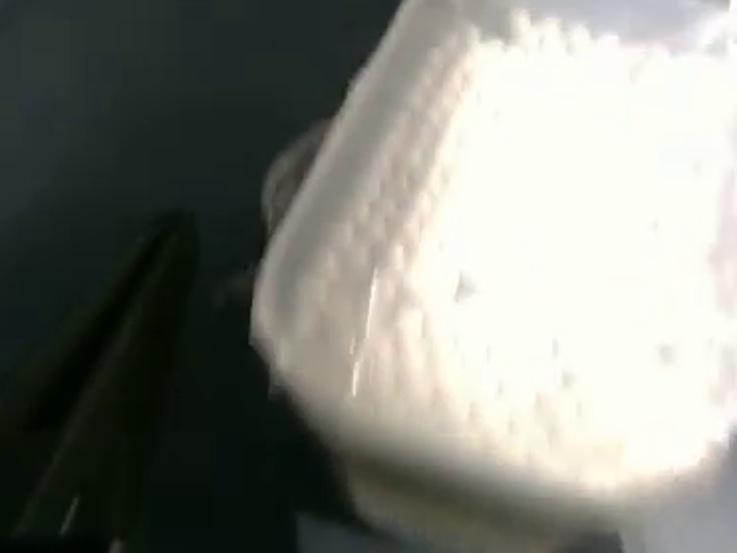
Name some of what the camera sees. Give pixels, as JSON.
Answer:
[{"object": "box", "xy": [523, 251]}]

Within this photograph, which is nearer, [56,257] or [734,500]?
[734,500]

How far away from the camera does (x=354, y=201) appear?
3.66 inches

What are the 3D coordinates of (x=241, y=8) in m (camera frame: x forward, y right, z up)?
(0.252, -0.049, 0.103)

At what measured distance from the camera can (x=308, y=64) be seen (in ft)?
0.76

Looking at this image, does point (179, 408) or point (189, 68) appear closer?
point (179, 408)

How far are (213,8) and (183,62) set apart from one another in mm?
31

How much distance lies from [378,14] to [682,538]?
0.640 ft

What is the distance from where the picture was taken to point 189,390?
0.17m

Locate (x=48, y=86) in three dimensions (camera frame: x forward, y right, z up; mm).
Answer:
(237, -114, 68)

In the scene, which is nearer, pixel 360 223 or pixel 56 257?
pixel 360 223

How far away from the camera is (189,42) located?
24.4 cm

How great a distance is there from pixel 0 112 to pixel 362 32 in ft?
0.42

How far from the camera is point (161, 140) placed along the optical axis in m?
0.22

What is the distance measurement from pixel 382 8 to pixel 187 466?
0.17 metres

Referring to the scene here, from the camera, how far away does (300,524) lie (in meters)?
0.15

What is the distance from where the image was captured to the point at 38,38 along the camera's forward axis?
24.9cm

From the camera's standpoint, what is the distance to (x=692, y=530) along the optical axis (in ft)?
0.46
